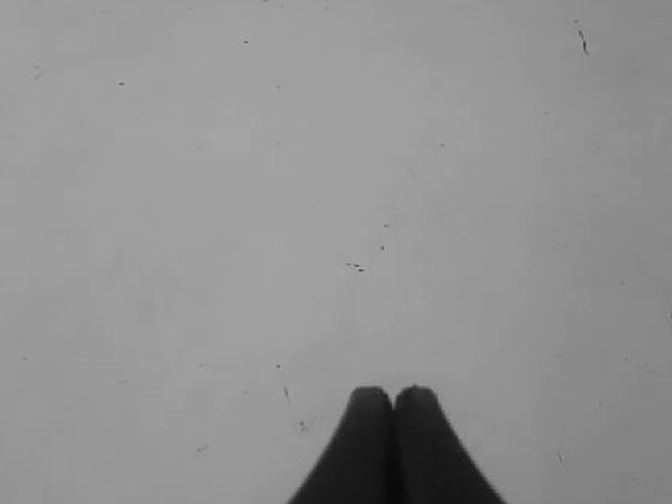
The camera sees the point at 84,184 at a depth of 39.2 centimeters.
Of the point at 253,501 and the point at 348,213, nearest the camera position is the point at 253,501.
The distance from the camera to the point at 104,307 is 33.0 centimeters.
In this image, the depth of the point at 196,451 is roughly 27.6 centimeters.
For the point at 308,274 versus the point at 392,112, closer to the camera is the point at 308,274.
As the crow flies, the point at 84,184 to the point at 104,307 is 8.9 centimeters.
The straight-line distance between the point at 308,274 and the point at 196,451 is 9.2 centimeters.
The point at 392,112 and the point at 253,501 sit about 23.5 centimeters from each other.
